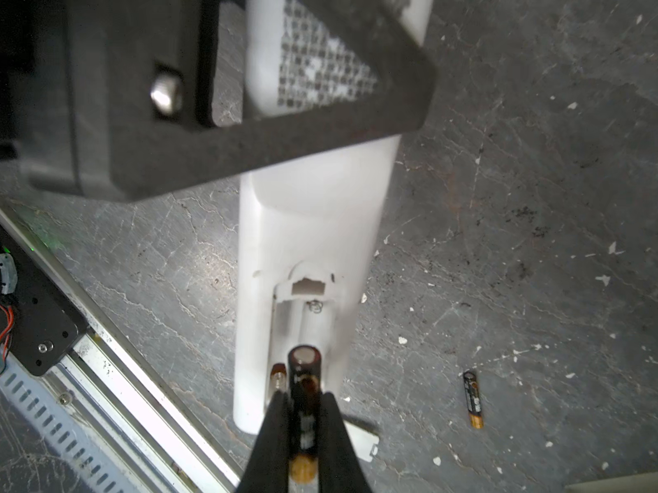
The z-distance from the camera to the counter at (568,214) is 9 in.
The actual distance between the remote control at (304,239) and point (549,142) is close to 10 in.
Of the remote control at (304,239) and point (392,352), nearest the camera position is the remote control at (304,239).
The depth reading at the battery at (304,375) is 3 in.
